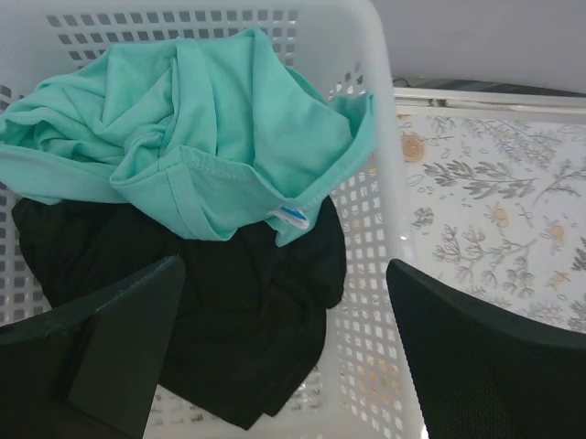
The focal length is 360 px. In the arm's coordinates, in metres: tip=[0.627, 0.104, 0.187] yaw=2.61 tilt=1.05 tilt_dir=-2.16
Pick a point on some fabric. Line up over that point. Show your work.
Fabric: pixel (204, 133)
Going straight down, the gripper lands at: (267, 274)
Gap right in the image ~ -0.045 m
Gap up in the image ~ 0.088 m
Image right, in the arm's axes = (cos(yaw), sin(yaw)) = (cos(2.61), sin(2.61)) = (-0.862, 0.507)
Image up, in the arm's axes = (-sin(yaw), cos(yaw)) = (-0.507, -0.862)
Move = gap right * image right + gap up * image up = -0.045 * (-0.862, 0.507) + 0.088 * (-0.507, -0.862) = (-0.006, -0.099) m
Goal = tip + move = (0.627, 0.104) + (-0.006, -0.099) = (0.621, 0.005) m
Length of the move = sqrt((-0.006)**2 + (-0.099)**2) = 0.099 m
Lined up to begin with (within 0.02 m)? 0.099 >= 0.02, so no
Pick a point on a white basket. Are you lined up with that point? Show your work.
White basket: pixel (359, 395)
Going straight down, the gripper lands at: (267, 274)
Gap right in the image ~ 0.071 m
Gap up in the image ~ -0.089 m
Image right, in the arm's axes = (cos(yaw), sin(yaw)) = (cos(2.61), sin(2.61)) = (-0.862, 0.507)
Image up, in the arm's axes = (-sin(yaw), cos(yaw)) = (-0.507, -0.862)
Move = gap right * image right + gap up * image up = 0.071 * (-0.862, 0.507) + (-0.089) * (-0.507, -0.862) = (-0.016, 0.113) m
Goal = tip + move = (0.627, 0.104) + (-0.016, 0.113) = (0.611, 0.217) m
Length of the move = sqrt((-0.016)**2 + 0.113**2) = 0.114 m
Lined up (within 0.02 m)? 0.114 >= 0.02, so no
